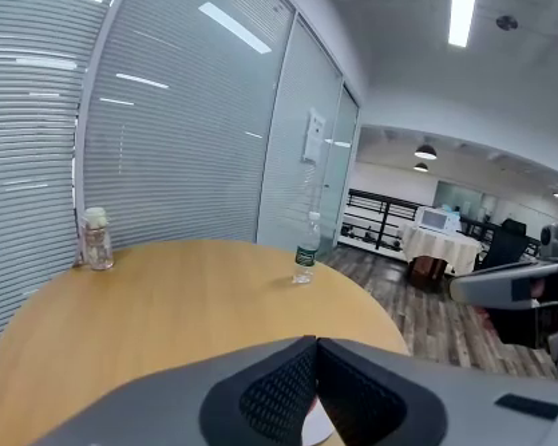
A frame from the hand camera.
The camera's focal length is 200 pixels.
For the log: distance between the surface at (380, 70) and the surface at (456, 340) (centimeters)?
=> Roughly 383 cm
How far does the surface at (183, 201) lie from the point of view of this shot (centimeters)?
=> Roughly 100 cm
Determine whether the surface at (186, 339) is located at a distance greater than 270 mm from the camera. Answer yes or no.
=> Yes
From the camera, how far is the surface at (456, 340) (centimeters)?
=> Roughly 113 cm
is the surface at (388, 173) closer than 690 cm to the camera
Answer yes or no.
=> Yes
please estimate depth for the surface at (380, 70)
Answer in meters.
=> Roughly 2.62 m
